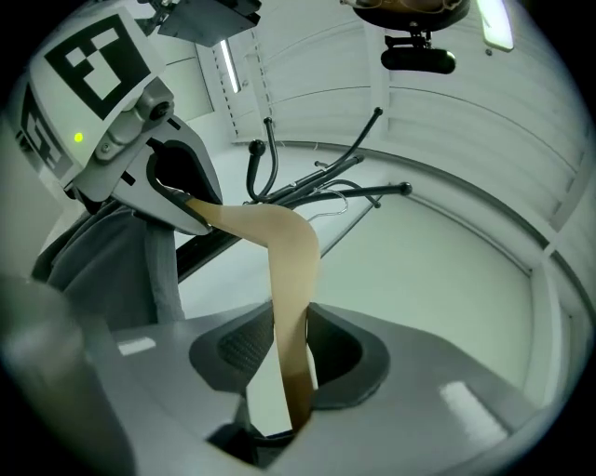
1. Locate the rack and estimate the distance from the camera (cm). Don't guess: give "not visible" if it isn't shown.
(316, 182), 30.1 cm
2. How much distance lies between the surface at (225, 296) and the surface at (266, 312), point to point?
51.2 cm.
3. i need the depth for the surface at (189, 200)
14.4 cm.
